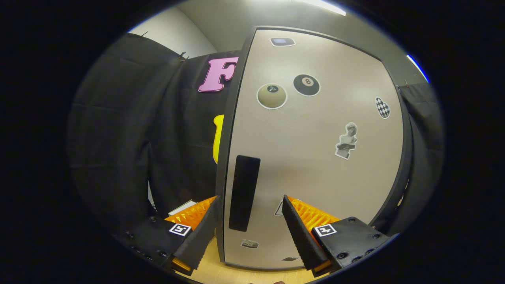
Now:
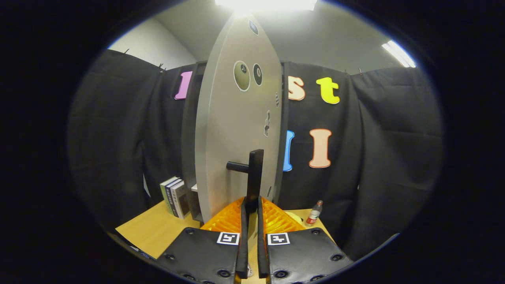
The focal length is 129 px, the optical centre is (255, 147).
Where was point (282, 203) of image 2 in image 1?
hidden
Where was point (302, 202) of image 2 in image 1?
hidden
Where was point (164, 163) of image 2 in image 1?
[178, 164]
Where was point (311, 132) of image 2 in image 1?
hidden
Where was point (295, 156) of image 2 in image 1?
hidden
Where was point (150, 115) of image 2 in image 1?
[166, 110]
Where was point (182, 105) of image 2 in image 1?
[205, 101]
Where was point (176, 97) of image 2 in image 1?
[200, 88]
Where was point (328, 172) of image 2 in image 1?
hidden
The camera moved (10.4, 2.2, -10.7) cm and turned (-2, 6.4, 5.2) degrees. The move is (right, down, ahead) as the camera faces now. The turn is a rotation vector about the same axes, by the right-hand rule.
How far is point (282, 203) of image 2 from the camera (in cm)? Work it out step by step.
Match in image 1: hidden, so can't triangulate
Estimated depth: about 86.2 cm
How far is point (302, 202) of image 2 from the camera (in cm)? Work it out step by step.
Match in image 1: hidden, so can't triangulate
Estimated depth: about 85.7 cm
